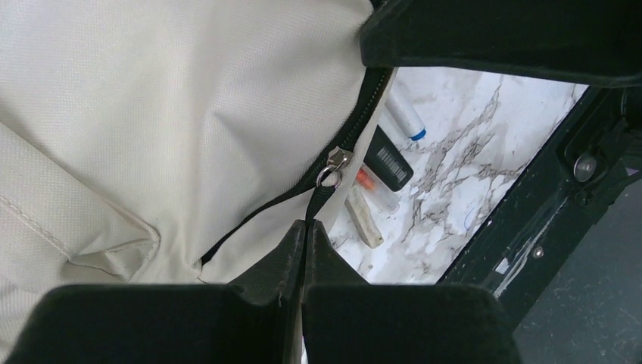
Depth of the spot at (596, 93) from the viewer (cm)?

That's 33 centimeters.

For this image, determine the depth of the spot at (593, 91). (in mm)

It's about 324 millimeters away.

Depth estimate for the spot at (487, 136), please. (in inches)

Roughly 11 inches.

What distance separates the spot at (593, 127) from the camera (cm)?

I'd estimate 32 centimeters.

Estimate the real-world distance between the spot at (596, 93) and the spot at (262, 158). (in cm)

Close to 36 centimeters.

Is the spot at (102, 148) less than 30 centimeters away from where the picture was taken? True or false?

True

